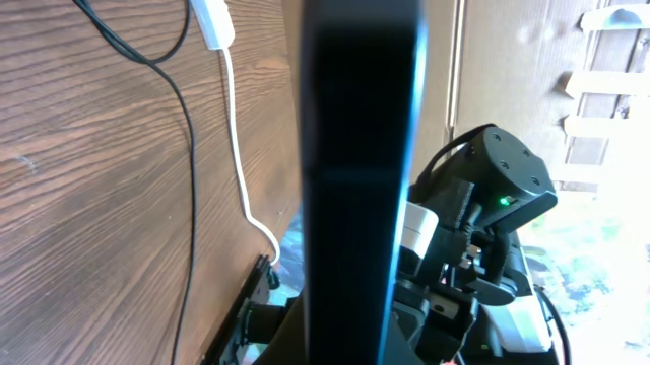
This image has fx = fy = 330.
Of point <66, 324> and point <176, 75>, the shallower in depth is point <66, 324>.
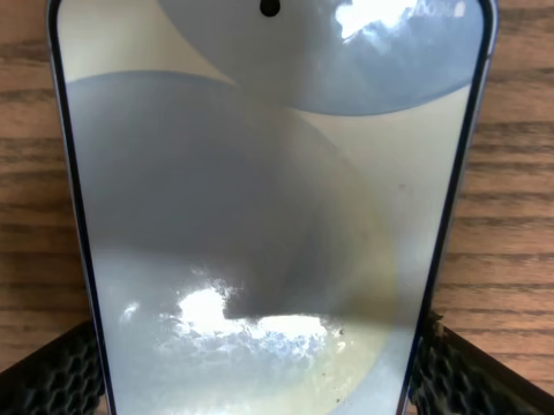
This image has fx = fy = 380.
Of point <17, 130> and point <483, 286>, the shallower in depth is point <17, 130>.
